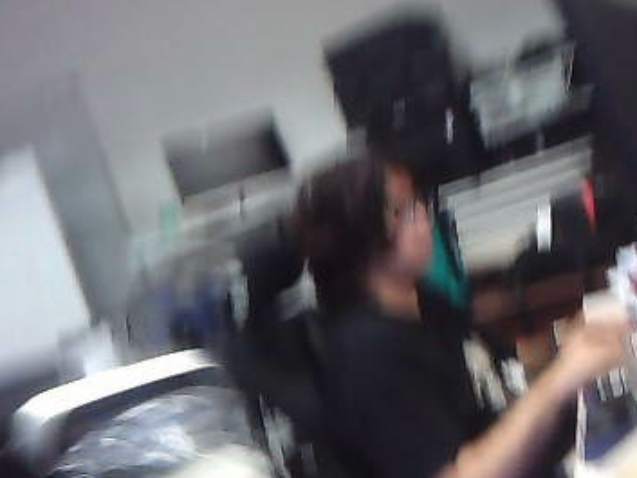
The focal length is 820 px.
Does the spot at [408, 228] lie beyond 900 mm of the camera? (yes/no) Yes.
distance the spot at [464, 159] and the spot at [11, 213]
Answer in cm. 201.9 cm.
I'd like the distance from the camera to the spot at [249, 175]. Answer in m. 3.487 m.
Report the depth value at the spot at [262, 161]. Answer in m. 3.469 m.
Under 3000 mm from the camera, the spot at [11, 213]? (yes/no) No.
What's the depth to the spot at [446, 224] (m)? 2.871 m.
